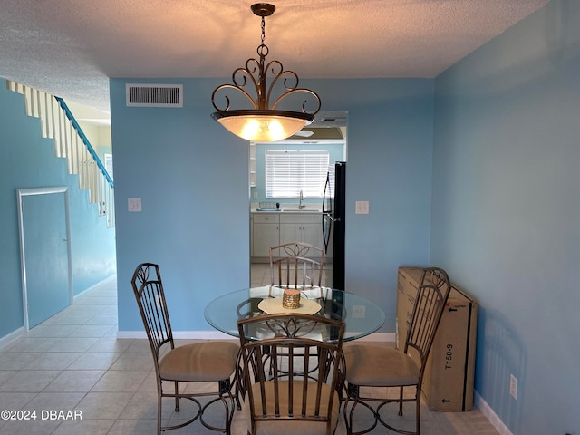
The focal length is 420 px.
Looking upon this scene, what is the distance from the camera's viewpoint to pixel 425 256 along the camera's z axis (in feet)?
12.2

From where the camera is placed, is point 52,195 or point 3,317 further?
point 52,195

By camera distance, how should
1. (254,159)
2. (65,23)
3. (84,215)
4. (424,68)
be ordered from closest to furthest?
(65,23)
(424,68)
(84,215)
(254,159)

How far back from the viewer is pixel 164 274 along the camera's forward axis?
3809 millimetres

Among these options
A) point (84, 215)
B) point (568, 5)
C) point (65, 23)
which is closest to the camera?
point (568, 5)

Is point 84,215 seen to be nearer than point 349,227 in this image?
No

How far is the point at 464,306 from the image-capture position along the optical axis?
2.58 m

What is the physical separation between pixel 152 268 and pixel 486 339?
2803mm

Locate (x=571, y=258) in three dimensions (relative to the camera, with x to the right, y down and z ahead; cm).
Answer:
(119, 17, 178)

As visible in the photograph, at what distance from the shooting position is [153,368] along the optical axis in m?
3.22

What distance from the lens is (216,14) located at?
7.04ft

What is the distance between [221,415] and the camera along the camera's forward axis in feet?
8.53

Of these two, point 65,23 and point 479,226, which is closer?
point 65,23

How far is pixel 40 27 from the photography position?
7.66ft

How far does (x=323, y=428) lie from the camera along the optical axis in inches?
70.3

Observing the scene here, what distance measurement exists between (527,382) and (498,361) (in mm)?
297

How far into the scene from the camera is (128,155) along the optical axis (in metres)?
3.70

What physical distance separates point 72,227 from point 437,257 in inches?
161

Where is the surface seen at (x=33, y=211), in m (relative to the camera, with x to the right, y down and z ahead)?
(-2.50, -0.06, 4.11)

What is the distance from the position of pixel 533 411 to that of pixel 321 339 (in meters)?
1.10

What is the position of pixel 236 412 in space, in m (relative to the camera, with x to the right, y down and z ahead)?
(-0.33, 1.21, 2.61)

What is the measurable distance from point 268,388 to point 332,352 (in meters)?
0.37

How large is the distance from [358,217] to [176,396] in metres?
2.11
